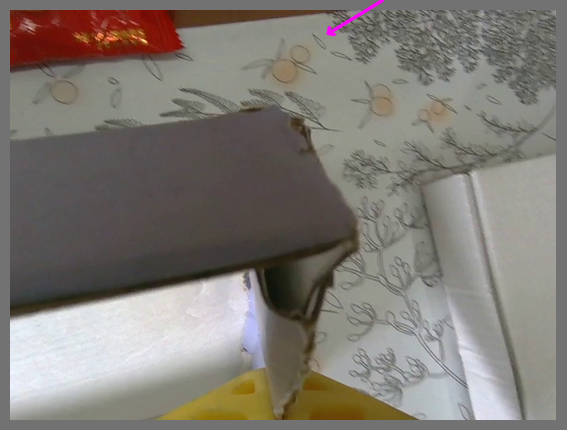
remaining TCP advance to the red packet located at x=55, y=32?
85 mm
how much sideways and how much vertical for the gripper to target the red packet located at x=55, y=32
78 mm to the left, 83 mm up
